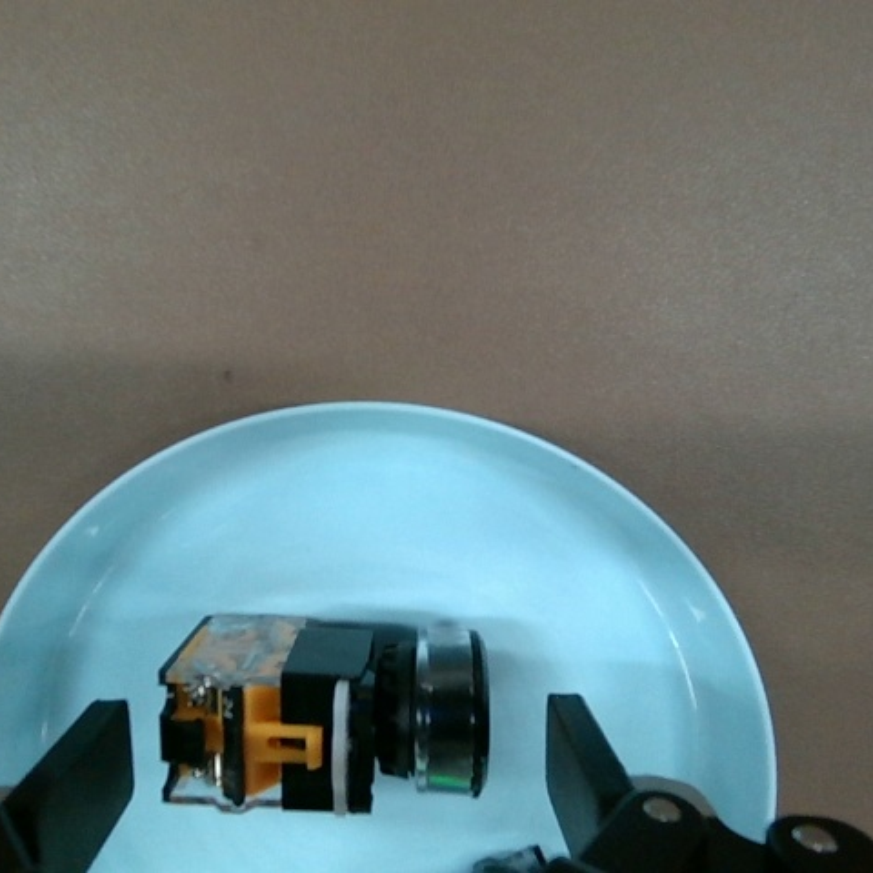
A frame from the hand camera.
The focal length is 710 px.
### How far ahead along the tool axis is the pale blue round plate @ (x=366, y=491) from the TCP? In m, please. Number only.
0.008

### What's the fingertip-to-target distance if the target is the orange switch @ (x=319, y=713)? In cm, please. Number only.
2.7

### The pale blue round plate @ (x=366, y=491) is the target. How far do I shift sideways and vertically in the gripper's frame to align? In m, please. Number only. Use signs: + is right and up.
0.005, 0.050

